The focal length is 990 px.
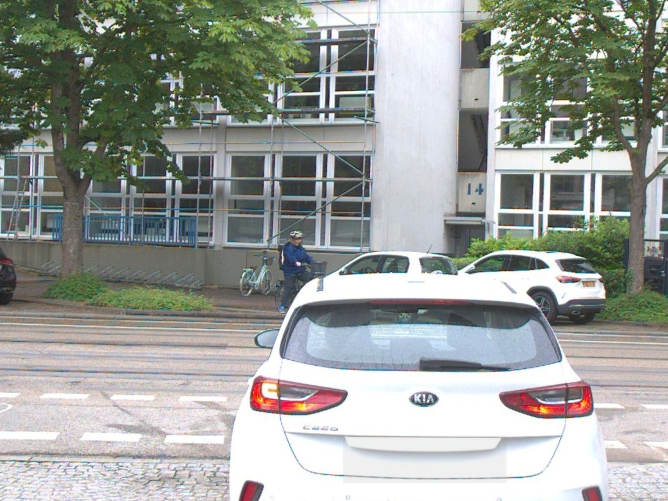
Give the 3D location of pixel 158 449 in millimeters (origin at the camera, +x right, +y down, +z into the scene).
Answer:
(-1450, 1570, 8217)

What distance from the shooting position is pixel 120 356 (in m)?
13.2

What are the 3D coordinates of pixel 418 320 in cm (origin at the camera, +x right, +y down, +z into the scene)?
(38, 30, 450)

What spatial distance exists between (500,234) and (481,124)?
595cm

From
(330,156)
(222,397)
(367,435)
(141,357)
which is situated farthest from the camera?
(330,156)

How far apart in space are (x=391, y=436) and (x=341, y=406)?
25 centimetres

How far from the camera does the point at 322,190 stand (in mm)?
30930

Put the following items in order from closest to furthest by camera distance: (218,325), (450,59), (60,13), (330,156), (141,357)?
(141,357) < (218,325) < (60,13) < (330,156) < (450,59)

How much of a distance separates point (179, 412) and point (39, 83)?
19.3 meters

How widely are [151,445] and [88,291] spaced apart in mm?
15072

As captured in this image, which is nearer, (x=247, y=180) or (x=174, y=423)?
(x=174, y=423)

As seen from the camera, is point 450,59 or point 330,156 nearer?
point 330,156

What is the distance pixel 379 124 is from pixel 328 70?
366 centimetres

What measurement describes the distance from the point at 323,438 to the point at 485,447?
27.1 inches

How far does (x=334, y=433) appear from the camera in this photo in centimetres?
421

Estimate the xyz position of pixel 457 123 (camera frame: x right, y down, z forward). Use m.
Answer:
(4.64, -4.55, 37.15)

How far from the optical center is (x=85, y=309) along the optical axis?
68.8 feet

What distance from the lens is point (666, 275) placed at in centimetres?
2818

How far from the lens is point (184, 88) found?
90.5 feet

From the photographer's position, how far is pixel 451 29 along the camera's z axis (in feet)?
118

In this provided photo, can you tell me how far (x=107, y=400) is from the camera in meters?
9.97

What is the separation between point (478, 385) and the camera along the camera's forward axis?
4.24 m

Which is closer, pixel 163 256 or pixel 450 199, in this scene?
pixel 163 256
